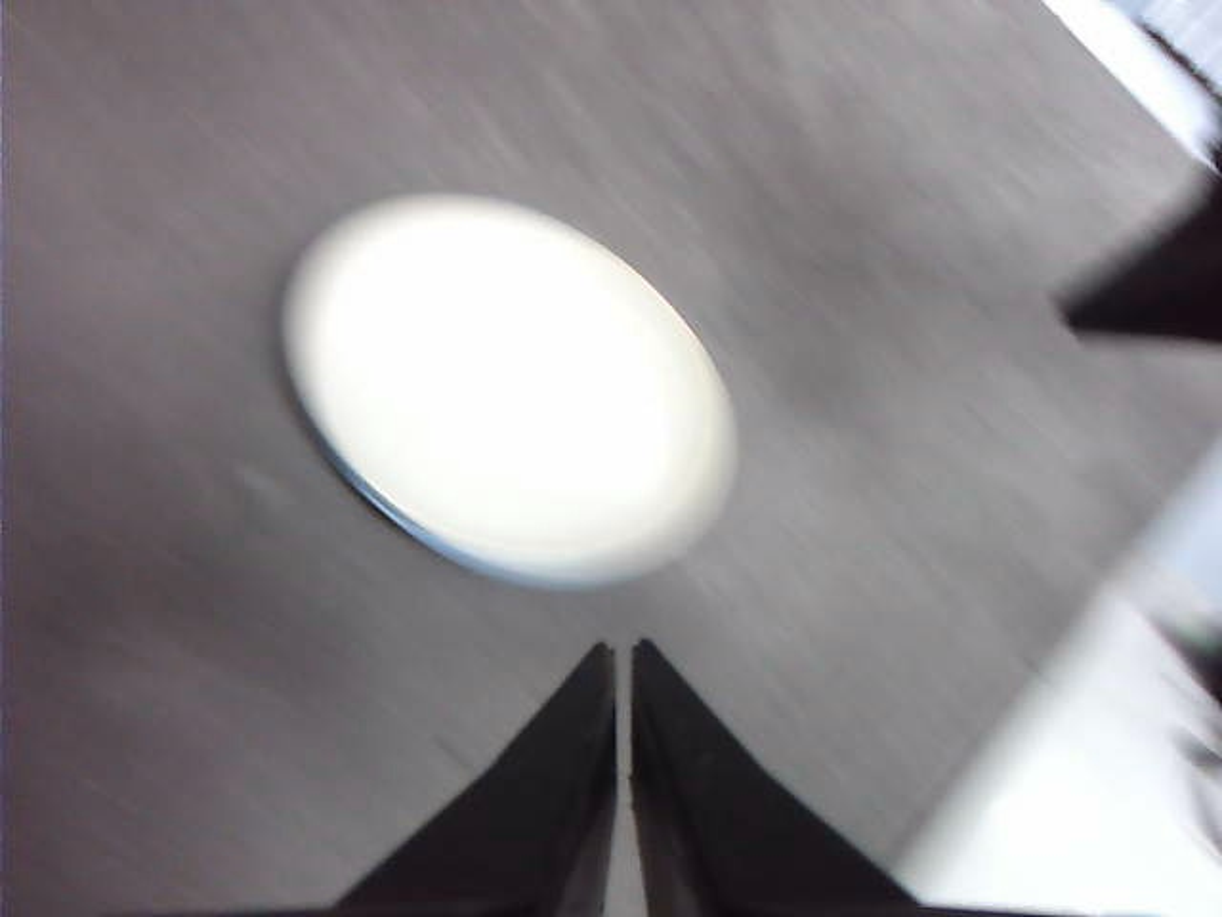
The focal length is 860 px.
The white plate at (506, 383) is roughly 25 cm across.
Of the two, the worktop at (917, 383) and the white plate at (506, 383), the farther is the worktop.
